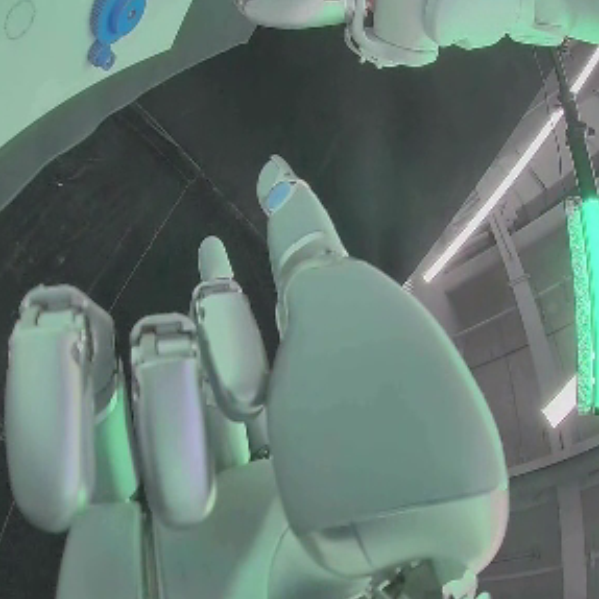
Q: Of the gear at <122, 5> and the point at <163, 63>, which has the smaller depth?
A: the gear at <122, 5>
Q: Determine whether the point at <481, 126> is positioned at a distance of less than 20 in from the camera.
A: No
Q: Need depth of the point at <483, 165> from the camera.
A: Close to 116 cm.
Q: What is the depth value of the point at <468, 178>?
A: Its depth is about 120 cm.
